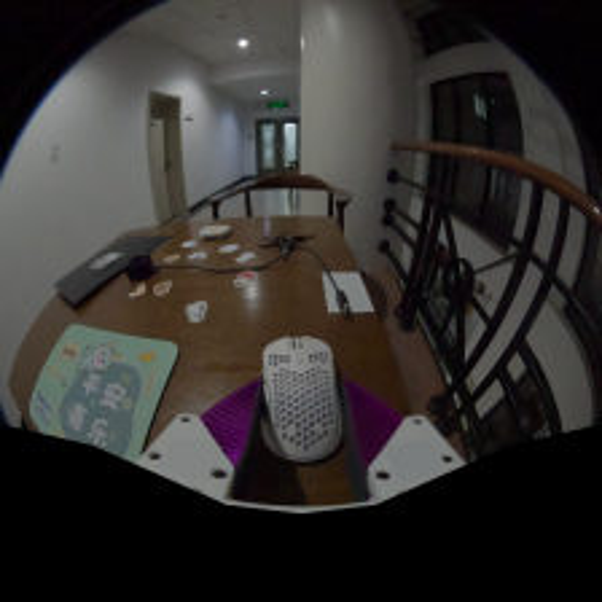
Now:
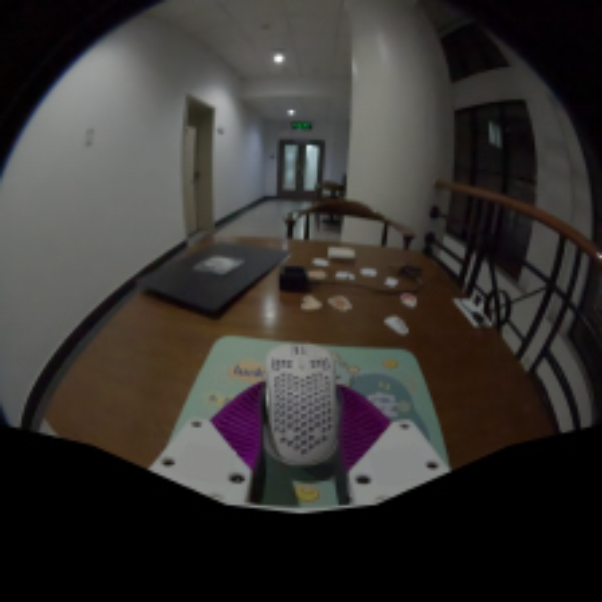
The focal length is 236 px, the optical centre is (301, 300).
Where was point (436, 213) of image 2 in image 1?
[395, 178]
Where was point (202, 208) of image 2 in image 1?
[175, 195]
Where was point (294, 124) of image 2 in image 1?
[270, 104]
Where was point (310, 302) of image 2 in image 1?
[138, 289]
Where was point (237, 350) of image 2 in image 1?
[72, 335]
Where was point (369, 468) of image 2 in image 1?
on the gripper
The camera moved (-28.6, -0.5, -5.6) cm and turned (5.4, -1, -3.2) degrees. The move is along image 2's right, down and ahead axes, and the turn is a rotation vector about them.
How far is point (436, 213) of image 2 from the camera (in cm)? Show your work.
In image 1: (395, 178)
Lens distortion: too large to triangulate
Depth by eye: about 130.9 cm
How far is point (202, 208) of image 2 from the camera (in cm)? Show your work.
In image 1: (175, 195)
Lens distortion: too large to triangulate
Depth by eye: about 333.6 cm
